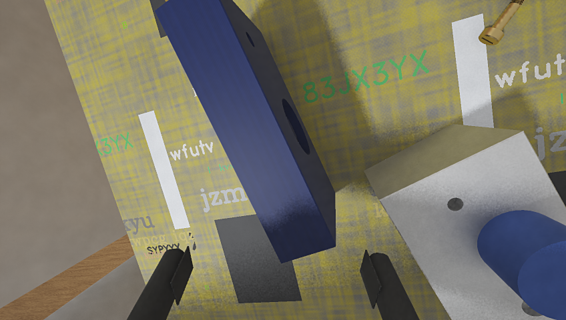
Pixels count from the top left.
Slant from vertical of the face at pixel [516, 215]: 0 deg
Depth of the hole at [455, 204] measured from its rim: 0.006 m
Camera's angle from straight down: 17 deg
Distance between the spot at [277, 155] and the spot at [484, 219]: 0.087 m
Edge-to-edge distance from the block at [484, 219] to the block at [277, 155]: 0.023 m
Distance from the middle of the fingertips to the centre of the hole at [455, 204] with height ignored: 0.077 m
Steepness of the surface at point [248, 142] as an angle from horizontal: 0 deg
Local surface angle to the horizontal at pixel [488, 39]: 90 deg
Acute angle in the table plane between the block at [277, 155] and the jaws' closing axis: 62 deg
